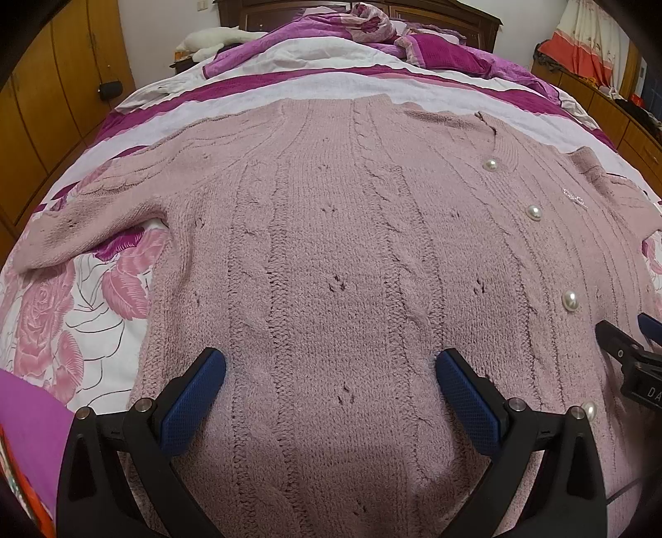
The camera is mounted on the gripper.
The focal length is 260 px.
(1) Please determine how far apart the spot at pixel 267,298 and the spot at pixel 189,400 are. (Unit: centimetres)
Solution: 5.2 centimeters
(2) Please determine how far apart the spot at pixel 137,301 and the spot at pixel 277,245 are. (Unit: centimetres)
Solution: 7.9 centimeters
(3) Please determine how far apart the spot at pixel 361,275 and the spot at pixel 409,141 are. (Unit: centimetres)
Solution: 15.0 centimeters
(4) From the camera, how far is the spot at pixel 267,298? (Unit: centimetres)
Solution: 10.4 centimeters
(5) Report the depth value at the spot at pixel 279,323. (Unit: centimetres)
Solution: 9.8 centimeters
(6) What's the depth of the spot at pixel 277,245 in this frame? (Unit: centimetres)
Solution: 11.9 centimeters
